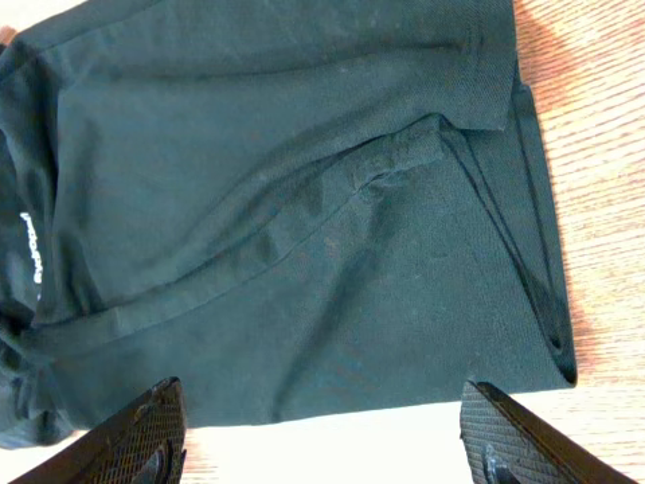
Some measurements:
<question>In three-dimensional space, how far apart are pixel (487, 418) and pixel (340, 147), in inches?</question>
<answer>6.8 inches</answer>
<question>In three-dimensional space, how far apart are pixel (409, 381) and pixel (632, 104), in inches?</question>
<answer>6.7 inches</answer>
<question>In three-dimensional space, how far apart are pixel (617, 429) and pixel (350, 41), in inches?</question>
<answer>8.9 inches</answer>
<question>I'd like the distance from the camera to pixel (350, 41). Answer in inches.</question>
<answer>8.5 inches</answer>
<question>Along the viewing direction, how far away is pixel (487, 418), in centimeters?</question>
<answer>8.1 centimeters</answer>
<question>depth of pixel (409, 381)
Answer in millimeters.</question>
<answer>243 millimeters</answer>
